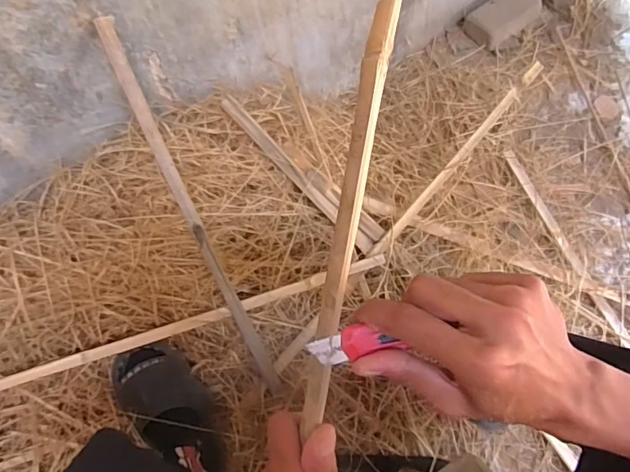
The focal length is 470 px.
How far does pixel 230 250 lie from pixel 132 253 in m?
0.17

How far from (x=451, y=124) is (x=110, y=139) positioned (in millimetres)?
756

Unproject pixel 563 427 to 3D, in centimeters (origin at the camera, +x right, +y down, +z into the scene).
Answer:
(15.7, 12.1, 28.7)

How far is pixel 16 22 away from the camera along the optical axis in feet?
2.21

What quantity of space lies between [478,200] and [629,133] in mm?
457

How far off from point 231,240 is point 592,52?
3.570ft

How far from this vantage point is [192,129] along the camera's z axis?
2.957ft

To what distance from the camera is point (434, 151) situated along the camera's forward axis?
1098mm

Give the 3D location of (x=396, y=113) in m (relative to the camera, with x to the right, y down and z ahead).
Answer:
(0.203, -0.301, 1.145)

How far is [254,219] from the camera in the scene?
2.943ft

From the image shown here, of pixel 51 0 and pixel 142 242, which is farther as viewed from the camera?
pixel 142 242

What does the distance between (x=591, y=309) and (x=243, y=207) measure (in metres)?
0.72

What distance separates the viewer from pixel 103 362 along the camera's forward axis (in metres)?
0.87

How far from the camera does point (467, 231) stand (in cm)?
93.9

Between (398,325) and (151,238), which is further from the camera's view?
(151,238)

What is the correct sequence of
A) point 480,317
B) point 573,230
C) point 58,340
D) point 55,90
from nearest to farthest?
point 480,317 < point 55,90 < point 58,340 < point 573,230

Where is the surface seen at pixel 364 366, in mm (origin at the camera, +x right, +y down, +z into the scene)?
(29, 76, 275)

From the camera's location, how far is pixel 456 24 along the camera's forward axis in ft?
4.19

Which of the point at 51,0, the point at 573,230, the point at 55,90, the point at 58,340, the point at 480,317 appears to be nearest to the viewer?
the point at 480,317

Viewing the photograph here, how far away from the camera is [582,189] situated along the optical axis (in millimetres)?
1063

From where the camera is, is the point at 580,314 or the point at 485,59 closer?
the point at 580,314

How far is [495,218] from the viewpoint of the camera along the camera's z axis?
99.8cm

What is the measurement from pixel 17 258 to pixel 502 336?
0.82m
